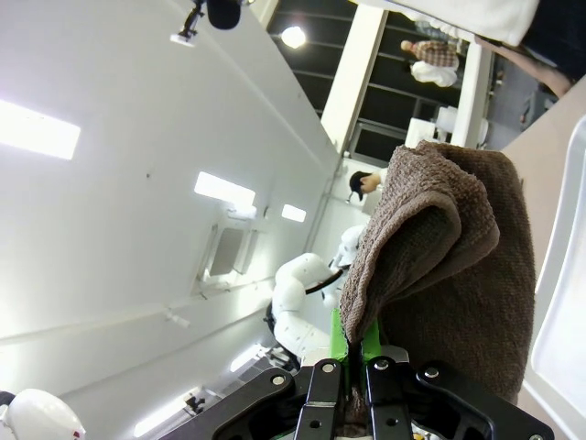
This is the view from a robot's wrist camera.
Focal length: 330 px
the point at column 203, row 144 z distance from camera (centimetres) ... 255
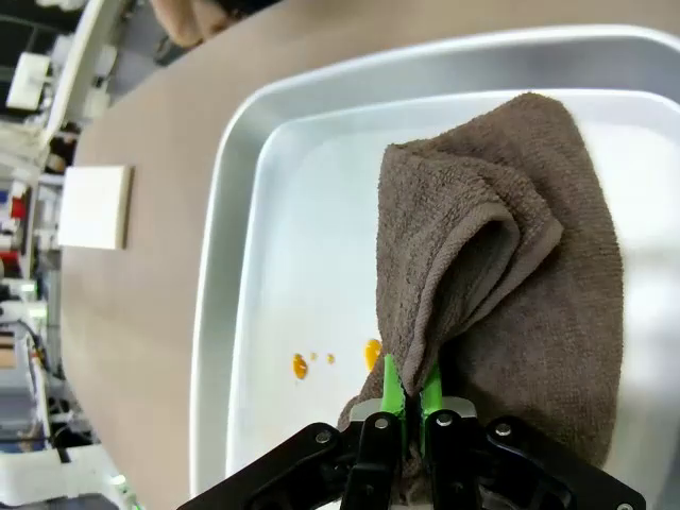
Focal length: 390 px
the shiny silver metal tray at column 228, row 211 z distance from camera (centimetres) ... 25
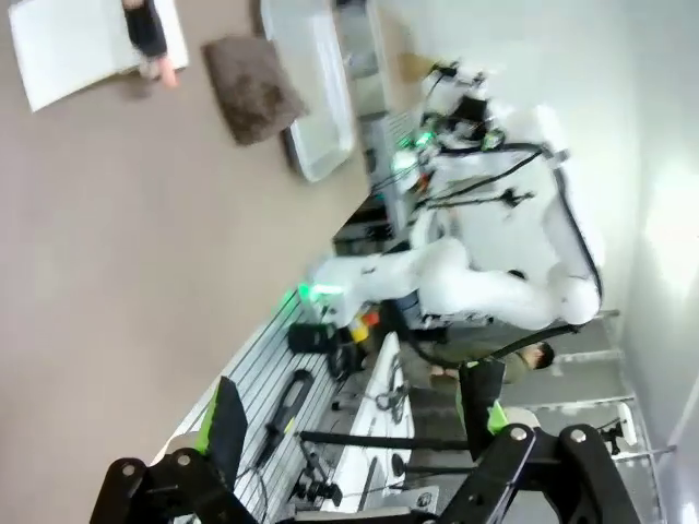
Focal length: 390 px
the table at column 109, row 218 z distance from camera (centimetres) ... 32
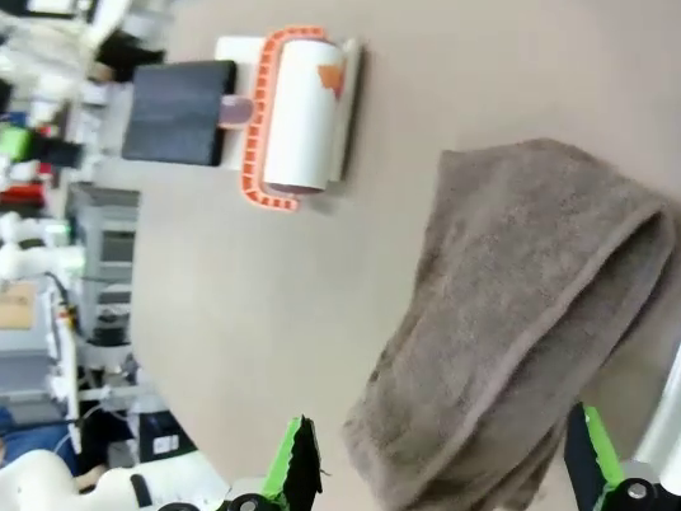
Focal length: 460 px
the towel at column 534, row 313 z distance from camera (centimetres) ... 18
